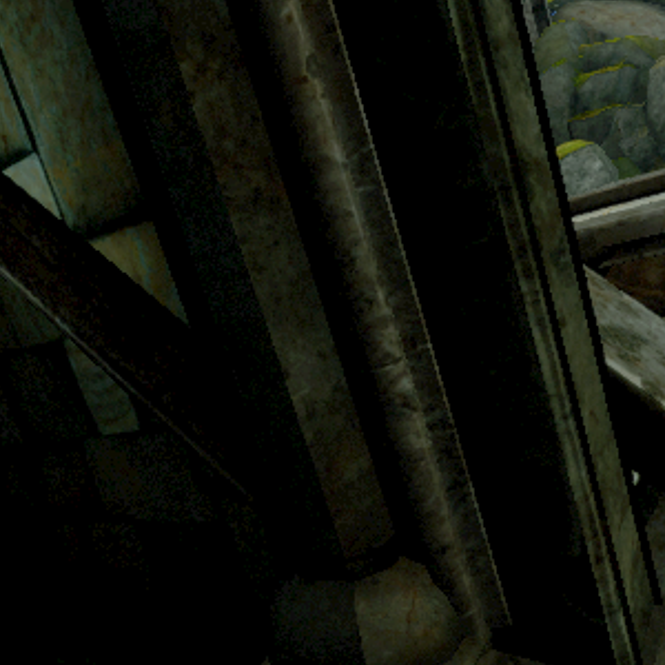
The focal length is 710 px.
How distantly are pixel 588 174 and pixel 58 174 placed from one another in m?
21.1

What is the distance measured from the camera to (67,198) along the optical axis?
1.63 m

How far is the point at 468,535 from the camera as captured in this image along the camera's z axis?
126cm

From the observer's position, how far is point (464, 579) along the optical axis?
1.19m

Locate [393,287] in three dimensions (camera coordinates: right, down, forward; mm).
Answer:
(98, -69, 1189)

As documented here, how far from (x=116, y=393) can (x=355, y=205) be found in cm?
193

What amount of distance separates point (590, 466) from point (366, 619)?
45 cm

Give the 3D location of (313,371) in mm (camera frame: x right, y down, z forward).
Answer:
(-34, 69, 1163)

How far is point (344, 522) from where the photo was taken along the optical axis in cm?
120

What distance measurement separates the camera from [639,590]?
1313 millimetres

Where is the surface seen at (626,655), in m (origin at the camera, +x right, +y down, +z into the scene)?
(0.50, 0.56, 1.20)

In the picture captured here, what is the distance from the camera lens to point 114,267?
5.52 feet

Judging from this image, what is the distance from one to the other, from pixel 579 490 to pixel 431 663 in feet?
1.23

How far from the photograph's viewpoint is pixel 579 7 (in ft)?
98.3

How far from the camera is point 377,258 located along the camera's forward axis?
1.18m

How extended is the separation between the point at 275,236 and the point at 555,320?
1.50 feet

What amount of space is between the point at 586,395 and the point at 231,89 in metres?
0.77

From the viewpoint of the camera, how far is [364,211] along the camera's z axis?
117cm
